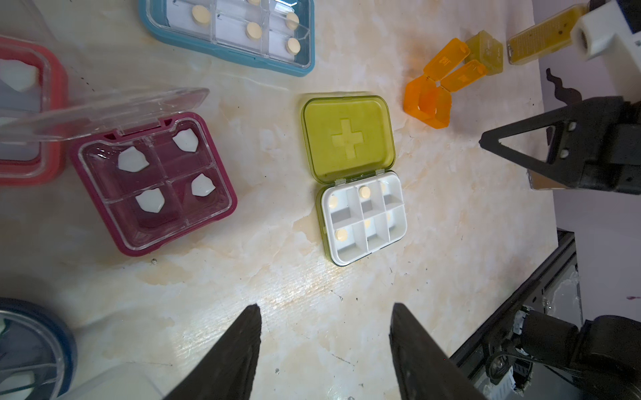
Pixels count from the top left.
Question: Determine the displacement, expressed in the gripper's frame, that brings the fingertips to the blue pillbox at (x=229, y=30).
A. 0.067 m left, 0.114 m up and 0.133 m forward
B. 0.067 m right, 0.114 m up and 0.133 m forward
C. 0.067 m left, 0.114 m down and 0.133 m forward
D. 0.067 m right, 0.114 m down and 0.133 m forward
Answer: A

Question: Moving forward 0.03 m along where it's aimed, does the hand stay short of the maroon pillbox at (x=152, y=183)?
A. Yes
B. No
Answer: A

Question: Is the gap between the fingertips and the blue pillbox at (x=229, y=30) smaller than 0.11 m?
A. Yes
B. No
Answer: B

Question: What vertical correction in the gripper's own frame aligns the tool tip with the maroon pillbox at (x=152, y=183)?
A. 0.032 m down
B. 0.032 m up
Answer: B

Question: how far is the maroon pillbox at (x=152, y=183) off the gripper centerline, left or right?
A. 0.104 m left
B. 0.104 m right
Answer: A

